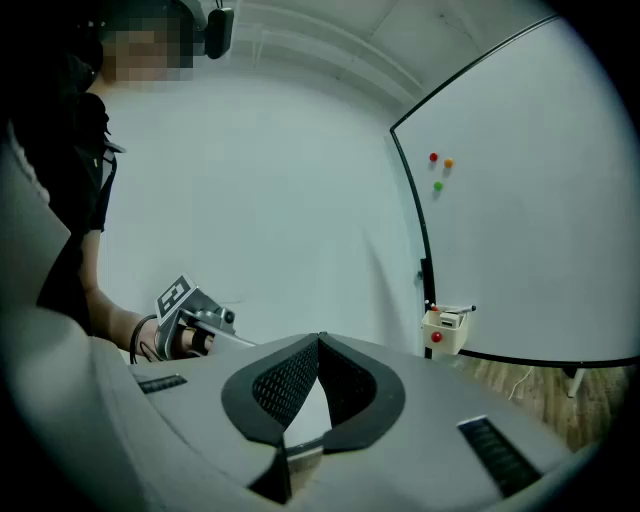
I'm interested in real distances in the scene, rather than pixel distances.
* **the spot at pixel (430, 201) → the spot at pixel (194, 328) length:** 655 millimeters.
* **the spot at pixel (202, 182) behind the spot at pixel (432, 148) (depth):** 192 millimeters.
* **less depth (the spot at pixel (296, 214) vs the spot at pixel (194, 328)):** The spot at pixel (194, 328).
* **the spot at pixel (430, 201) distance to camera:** 434 millimeters.
